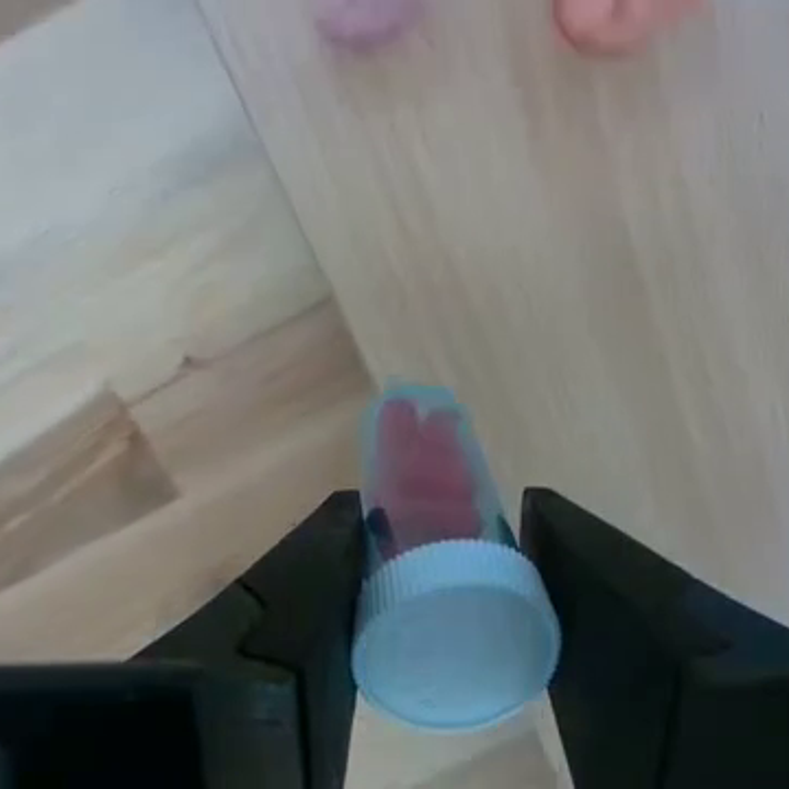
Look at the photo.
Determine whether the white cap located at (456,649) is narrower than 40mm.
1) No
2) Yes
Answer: 2
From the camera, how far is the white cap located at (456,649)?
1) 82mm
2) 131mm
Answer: 1
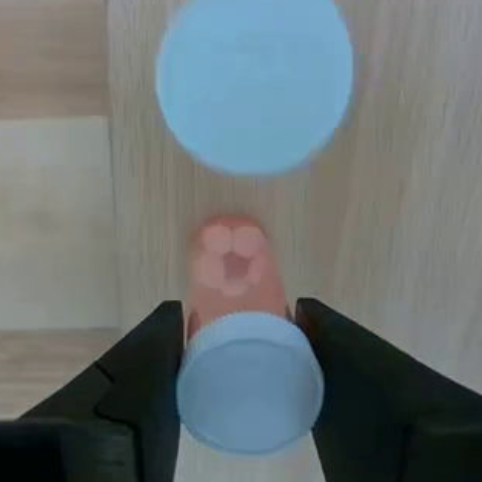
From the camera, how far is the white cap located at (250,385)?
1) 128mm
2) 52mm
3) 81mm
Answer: 3
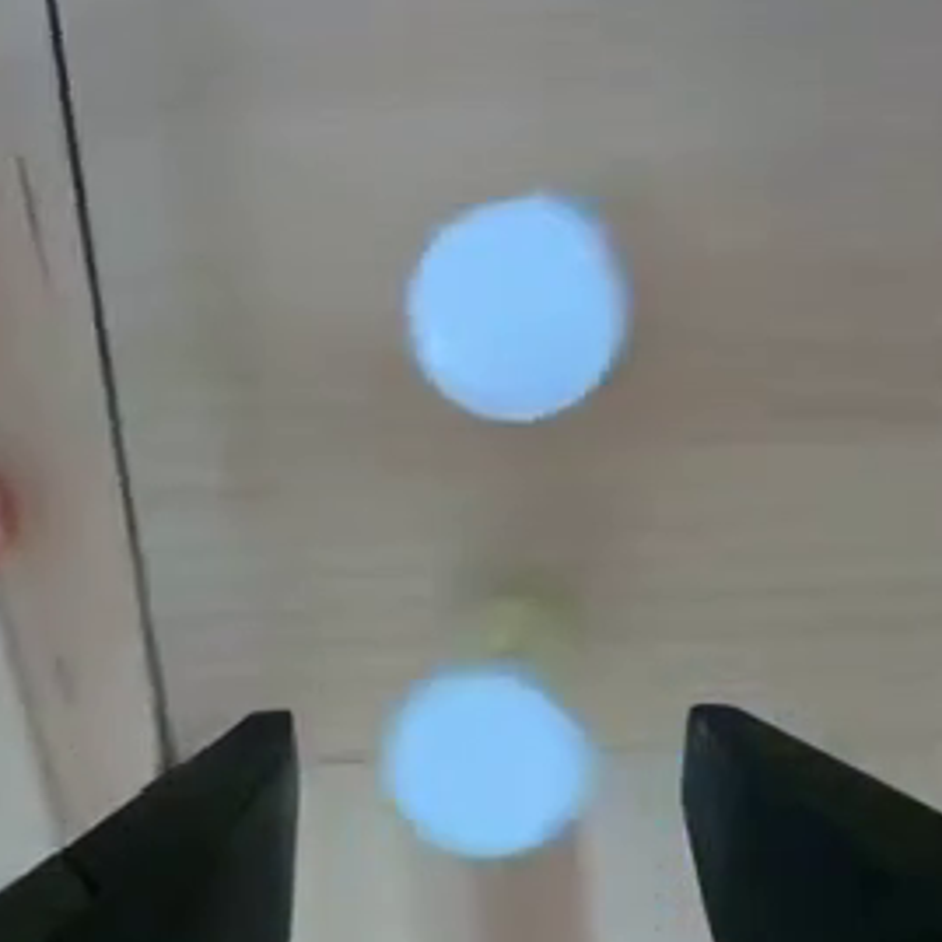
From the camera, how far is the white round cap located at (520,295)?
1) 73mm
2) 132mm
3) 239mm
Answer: 2
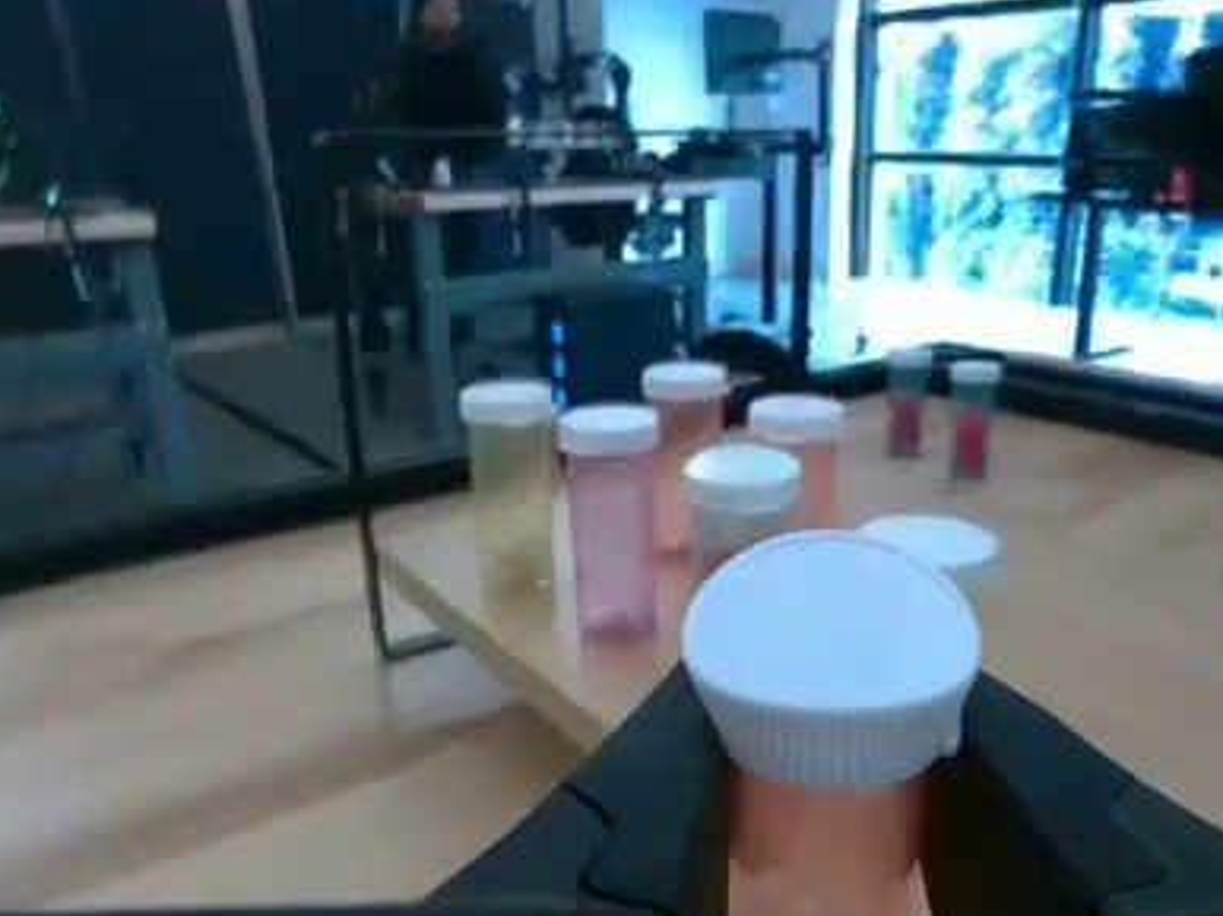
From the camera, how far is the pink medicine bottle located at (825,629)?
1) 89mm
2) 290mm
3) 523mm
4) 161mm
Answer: 1
